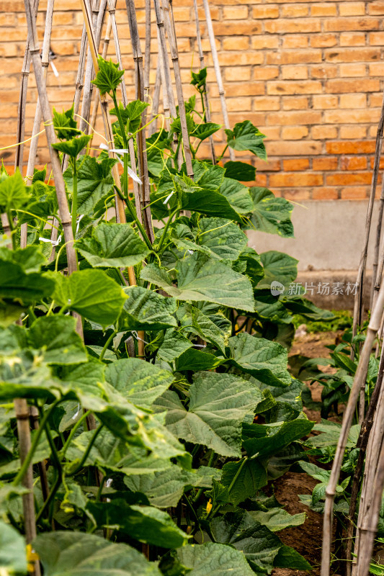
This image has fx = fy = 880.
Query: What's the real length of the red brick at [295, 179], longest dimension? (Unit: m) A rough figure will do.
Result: 0.2 m
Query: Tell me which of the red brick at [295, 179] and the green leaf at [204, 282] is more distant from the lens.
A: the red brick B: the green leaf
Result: A: the red brick
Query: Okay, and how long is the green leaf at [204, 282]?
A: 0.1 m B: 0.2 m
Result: B: 0.2 m
